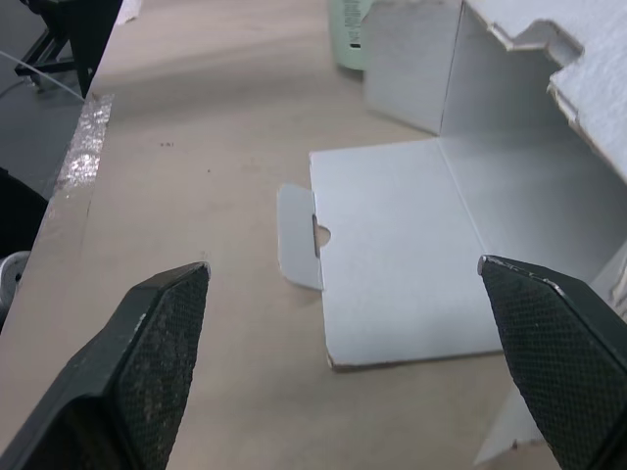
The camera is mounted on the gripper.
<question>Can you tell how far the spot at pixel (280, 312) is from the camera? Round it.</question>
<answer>The spot at pixel (280, 312) sits about 18 cm away.</answer>
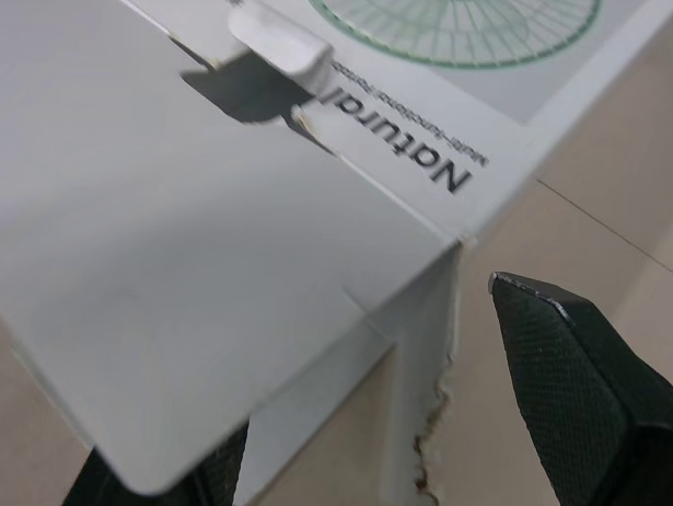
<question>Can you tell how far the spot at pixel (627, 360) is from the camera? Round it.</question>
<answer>The spot at pixel (627, 360) sits about 6 cm away.</answer>
